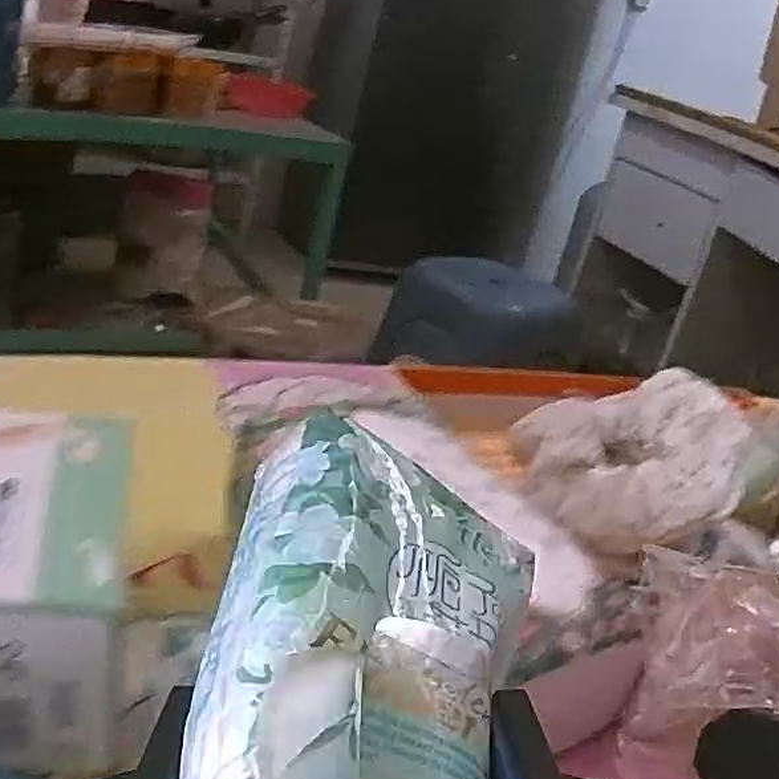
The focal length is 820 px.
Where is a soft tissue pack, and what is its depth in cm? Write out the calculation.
Pixel: (357, 637)
Edge pixels: (200, 671), (493, 696)
Apparent size = √((493 − 200)² + (696 − 671)²) = 294 px
Physical size ≈ 4.0 cm
Distance from the camera = focal length × physical size / apparent size = 820 × 4.0 / 294 = 11.2 cm
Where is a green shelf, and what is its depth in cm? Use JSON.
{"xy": [93, 133], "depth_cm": 110.2}
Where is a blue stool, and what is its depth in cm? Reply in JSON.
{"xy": [478, 305], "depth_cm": 121.7}
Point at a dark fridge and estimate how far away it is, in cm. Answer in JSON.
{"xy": [463, 27], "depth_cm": 208.5}
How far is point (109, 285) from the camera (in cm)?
181.2
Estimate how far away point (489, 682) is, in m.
0.114
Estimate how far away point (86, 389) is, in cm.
40.3
